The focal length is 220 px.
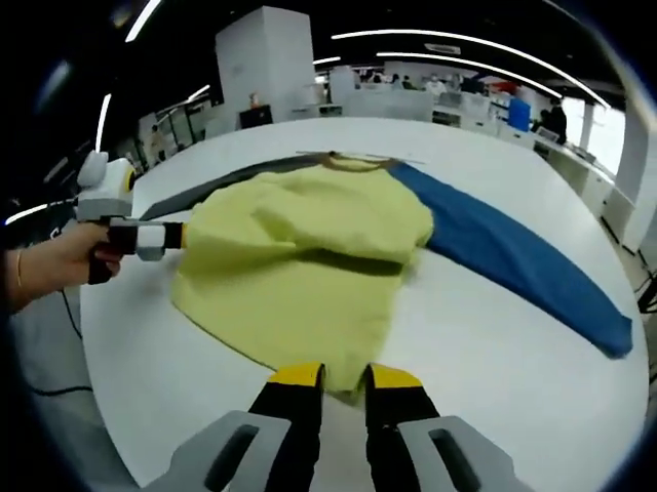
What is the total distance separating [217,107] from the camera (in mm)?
2308

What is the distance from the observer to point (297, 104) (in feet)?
7.160

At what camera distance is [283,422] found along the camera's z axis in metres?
0.058

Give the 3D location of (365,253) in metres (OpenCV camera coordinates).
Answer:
(0.020, -0.007, 0.165)

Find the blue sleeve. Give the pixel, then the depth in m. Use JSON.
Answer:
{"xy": [513, 261], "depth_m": 0.158}

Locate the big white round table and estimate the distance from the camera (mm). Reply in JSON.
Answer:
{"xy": [493, 349], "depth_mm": 112}

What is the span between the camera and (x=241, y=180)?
0.348 metres

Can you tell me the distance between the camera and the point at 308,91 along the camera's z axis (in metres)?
1.956

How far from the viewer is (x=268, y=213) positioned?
0.656 ft

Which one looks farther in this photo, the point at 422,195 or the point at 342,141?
the point at 342,141

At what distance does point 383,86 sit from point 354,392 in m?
2.645

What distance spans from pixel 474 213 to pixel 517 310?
0.426ft

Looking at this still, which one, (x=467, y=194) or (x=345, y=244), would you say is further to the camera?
(x=467, y=194)

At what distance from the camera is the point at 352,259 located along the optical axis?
0.178 meters

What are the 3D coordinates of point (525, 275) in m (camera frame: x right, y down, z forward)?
(0.169, 0.011, 0.145)

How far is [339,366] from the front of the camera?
0.119 meters

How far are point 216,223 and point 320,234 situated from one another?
0.103m

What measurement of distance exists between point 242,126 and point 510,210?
2935 millimetres
